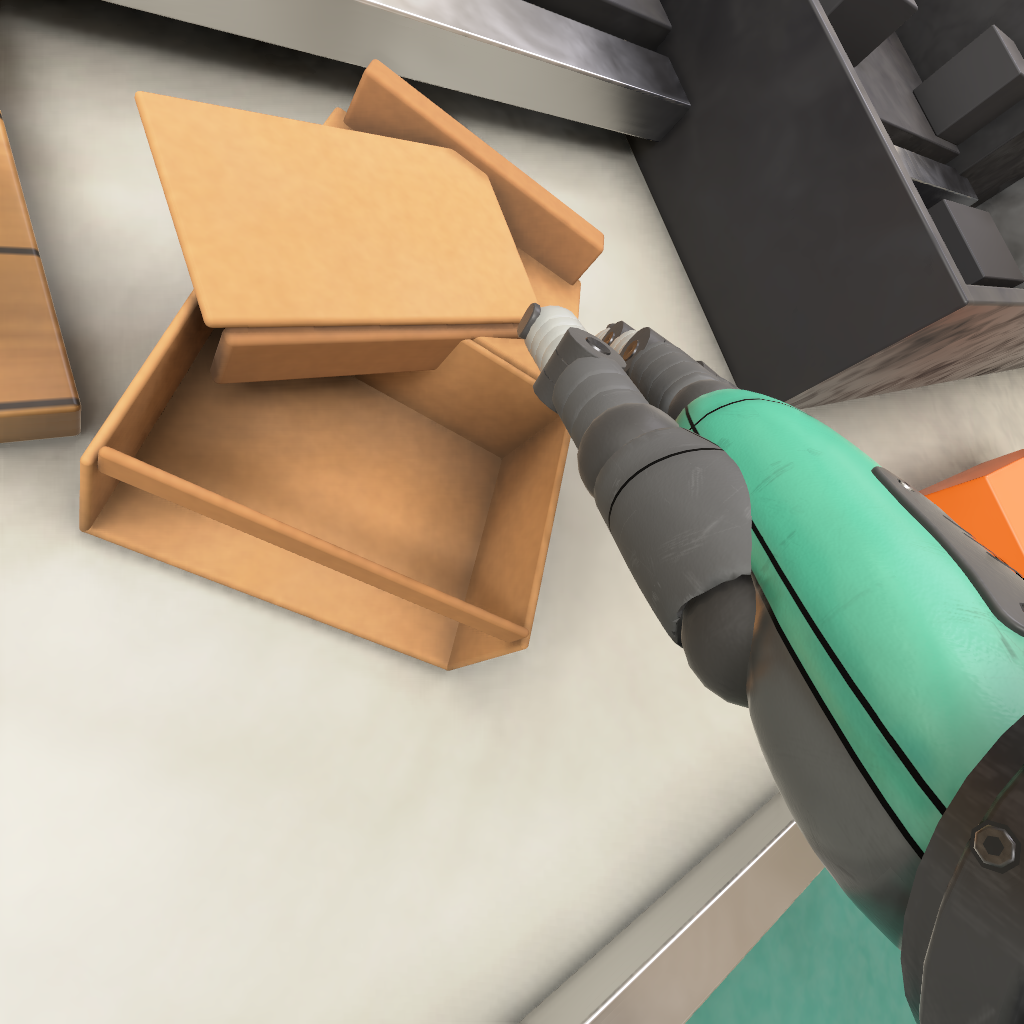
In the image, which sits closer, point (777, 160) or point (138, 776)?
point (138, 776)

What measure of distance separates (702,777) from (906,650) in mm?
247

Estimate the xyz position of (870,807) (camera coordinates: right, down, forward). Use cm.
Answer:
(3.8, 3.2, 6.8)

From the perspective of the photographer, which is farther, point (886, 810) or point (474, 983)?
point (474, 983)

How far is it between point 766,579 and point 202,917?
0.597 ft

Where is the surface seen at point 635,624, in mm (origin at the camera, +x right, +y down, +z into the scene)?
(58, 53, 301)

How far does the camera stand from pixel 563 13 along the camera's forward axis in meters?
0.365

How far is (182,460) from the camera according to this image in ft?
0.691

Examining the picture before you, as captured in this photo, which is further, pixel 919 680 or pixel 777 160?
pixel 777 160

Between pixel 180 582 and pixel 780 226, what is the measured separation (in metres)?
0.368

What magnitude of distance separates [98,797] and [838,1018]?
168.0cm

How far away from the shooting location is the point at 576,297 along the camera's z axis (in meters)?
0.285

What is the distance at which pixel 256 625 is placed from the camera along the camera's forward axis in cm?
21.0

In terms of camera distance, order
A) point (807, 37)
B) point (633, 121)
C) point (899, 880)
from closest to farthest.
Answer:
1. point (899, 880)
2. point (807, 37)
3. point (633, 121)

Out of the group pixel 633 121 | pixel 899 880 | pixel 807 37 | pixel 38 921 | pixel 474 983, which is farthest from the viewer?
pixel 633 121

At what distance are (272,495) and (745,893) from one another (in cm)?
23.7

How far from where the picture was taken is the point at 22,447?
0.626 feet

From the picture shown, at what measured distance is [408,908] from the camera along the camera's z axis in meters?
0.207

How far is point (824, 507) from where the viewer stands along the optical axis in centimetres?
9.2

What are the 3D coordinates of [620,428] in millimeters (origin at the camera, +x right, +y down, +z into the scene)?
(21, -16, 123)

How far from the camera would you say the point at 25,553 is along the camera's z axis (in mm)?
183

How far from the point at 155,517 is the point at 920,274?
36.6 centimetres

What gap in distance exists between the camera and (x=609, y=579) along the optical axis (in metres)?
0.301
